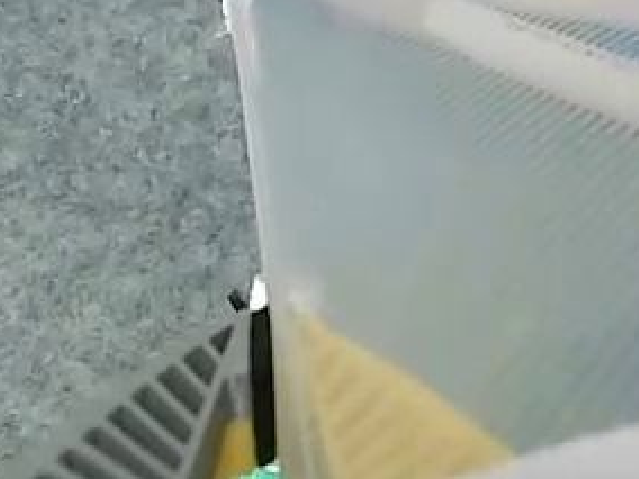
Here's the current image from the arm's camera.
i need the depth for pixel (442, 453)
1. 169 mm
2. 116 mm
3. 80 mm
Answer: 3
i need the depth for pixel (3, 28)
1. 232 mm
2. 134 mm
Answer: 1
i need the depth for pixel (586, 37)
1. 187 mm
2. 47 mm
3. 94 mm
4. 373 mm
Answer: 1
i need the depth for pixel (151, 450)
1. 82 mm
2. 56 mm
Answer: 1
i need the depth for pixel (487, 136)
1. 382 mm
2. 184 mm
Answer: 2
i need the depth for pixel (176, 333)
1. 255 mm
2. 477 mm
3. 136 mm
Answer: 1
